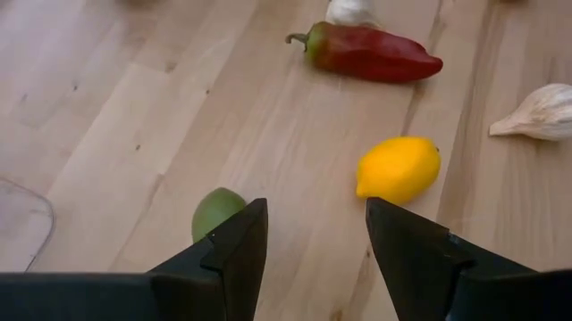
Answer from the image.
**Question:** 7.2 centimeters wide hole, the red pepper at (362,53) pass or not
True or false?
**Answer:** True.

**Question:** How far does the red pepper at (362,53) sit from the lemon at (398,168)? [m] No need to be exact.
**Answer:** Roughly 0.12 meters in a straight line.

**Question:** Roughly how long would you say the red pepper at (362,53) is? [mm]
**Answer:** About 148 millimeters.

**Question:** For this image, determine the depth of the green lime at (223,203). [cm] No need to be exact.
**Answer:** The depth is 21 centimeters.

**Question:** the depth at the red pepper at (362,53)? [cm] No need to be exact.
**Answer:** 26 centimeters.

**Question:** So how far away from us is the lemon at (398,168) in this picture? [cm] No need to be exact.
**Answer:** Somewhere near 21 centimeters.

